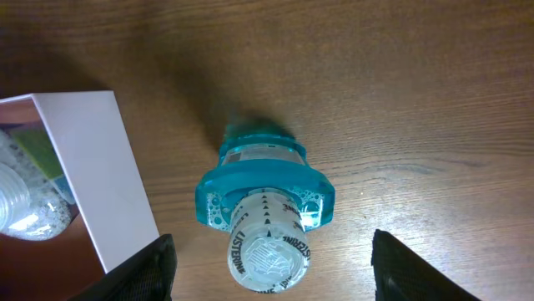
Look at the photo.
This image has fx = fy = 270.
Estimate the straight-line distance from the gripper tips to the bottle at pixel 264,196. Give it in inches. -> 1.1 inches
